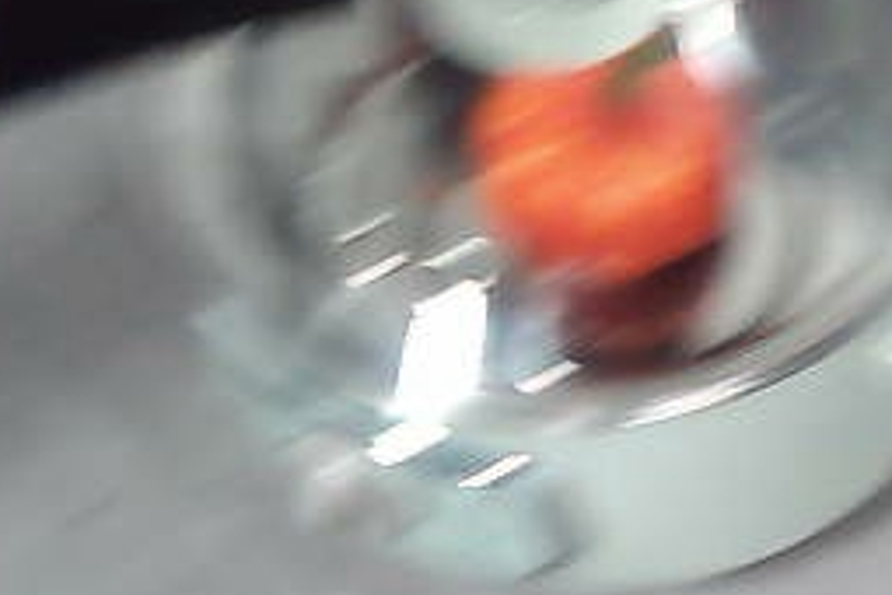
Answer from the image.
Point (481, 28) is 7 in above the table.
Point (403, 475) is 4 in above the table.
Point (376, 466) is 4 in above the table.
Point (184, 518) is 0 in above the table.
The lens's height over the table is 19 in.
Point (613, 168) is 4 in above the table.
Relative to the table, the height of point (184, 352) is 0 in.
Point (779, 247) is 1 in above the table.
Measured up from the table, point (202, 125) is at 5 in.
